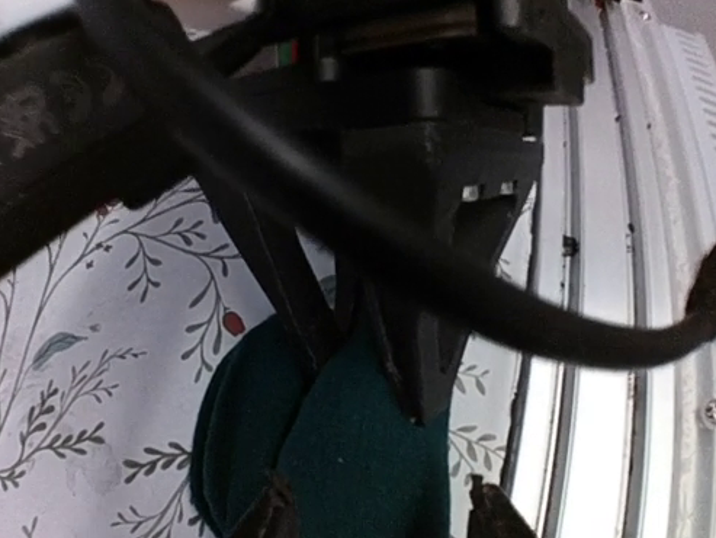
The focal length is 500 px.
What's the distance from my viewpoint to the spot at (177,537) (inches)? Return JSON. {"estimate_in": 5.3}
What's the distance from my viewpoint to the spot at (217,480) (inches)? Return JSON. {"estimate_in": 5.3}
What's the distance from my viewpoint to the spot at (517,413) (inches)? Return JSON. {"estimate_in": 6.1}
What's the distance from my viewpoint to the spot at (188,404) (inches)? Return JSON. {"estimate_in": 6.2}
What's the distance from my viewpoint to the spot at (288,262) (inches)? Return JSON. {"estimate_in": 5.0}
